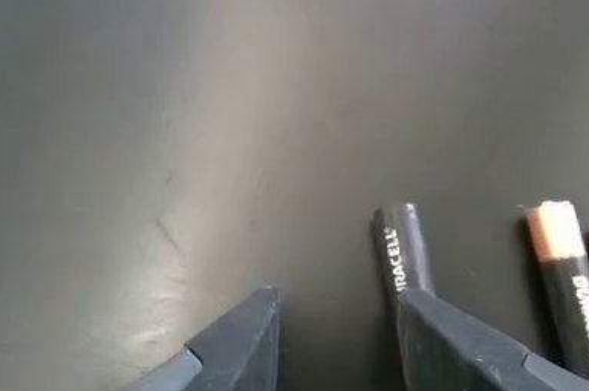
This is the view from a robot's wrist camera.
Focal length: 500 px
Prompt: To separate the dark copper-tipped battery @ column 553, row 220 from the gripper, is it good advice to move the dark copper-tipped battery @ column 553, row 220 toward the camera image's right?
Response: yes

Prompt: Reading the camera's view from left to right, is the gripper reached before the dark copper-tipped battery @ column 553, row 220?
Response: yes

